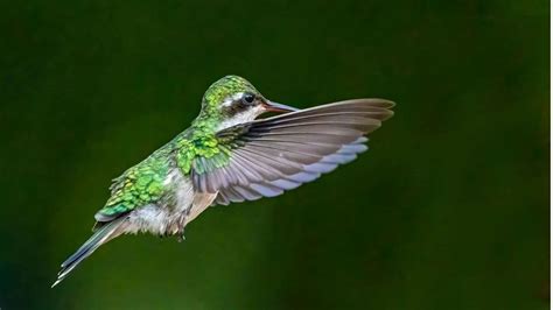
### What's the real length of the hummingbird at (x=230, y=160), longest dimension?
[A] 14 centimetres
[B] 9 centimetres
[B] 9 centimetres

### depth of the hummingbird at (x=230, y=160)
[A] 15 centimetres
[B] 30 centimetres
[B] 30 centimetres

